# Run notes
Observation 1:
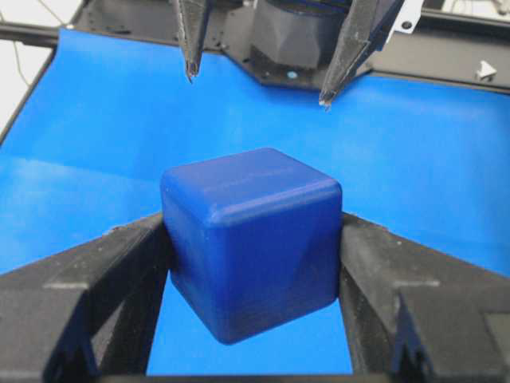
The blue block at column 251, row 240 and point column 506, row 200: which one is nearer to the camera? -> the blue block at column 251, row 240
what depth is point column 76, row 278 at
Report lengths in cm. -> 9.4 centimetres
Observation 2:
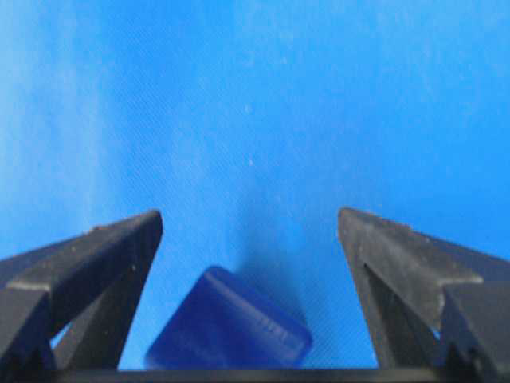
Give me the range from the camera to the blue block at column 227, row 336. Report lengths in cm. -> 15.8 centimetres
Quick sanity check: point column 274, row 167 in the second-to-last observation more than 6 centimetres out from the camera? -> yep
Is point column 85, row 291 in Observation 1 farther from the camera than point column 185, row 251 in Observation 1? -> nope
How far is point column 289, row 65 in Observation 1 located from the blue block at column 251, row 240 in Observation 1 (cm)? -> 53.9 centimetres
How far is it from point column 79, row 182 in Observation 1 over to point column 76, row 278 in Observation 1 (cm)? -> 45.5 centimetres
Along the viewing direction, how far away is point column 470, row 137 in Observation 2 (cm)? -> 20.6 centimetres
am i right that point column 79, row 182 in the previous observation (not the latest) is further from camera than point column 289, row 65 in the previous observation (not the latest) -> nope
